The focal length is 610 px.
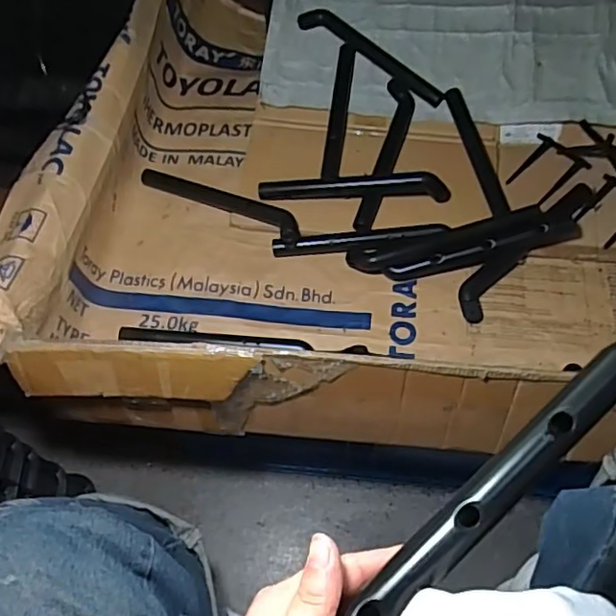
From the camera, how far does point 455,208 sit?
79.2cm

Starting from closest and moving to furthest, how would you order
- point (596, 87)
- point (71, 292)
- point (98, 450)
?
point (71, 292) < point (596, 87) < point (98, 450)

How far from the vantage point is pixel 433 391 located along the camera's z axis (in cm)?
60.3

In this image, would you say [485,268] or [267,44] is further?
[267,44]

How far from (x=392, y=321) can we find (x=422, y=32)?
0.43 metres

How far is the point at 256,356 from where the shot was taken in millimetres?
576

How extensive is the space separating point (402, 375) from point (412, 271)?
8.00 inches

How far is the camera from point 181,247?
0.79 metres

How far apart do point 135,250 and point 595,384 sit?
61.3 centimetres

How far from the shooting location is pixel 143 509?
648 mm

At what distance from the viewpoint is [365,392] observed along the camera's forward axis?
0.61 m

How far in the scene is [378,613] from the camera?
276 millimetres

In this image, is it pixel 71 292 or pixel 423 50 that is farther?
pixel 423 50

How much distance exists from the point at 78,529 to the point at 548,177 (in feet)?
2.26

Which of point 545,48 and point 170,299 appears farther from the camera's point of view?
point 545,48

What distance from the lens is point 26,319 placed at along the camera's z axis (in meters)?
0.64

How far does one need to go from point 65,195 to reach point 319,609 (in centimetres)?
55.8

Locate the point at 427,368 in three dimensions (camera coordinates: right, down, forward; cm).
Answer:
(11.4, 5.8, 57.9)

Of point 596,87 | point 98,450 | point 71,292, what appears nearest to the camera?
point 71,292

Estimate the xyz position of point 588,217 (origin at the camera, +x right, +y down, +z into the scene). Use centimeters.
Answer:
(35.7, -11.5, 77.1)

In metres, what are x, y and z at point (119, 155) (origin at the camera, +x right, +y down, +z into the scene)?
(-0.241, -0.194, 0.778)

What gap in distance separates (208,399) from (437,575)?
366 millimetres

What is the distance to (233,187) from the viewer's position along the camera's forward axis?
0.82 m
